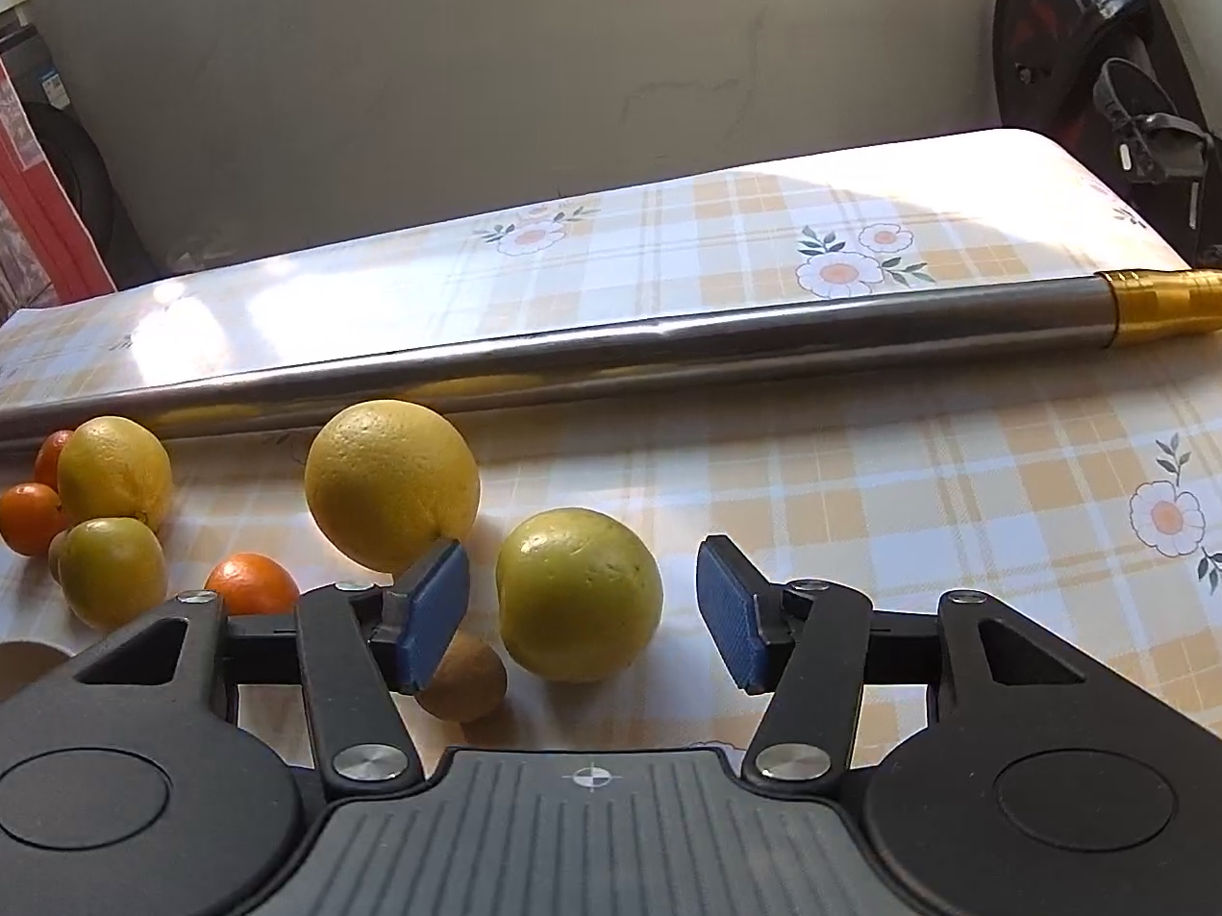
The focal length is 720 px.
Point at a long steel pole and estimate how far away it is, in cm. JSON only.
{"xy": [1109, 309], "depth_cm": 21.8}
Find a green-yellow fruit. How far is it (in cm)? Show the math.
Location: (581, 591)
Endpoints: (498, 595), (661, 595)
Span in the image = 661 - 498 = 163 px
Real span: about 4.1 cm
Depth = focal length * real span / span in the image = 720 * 4.1 / 163 = 18.1 cm
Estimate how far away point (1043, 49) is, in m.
0.85
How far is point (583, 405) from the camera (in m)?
0.28
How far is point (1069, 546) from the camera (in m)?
0.18
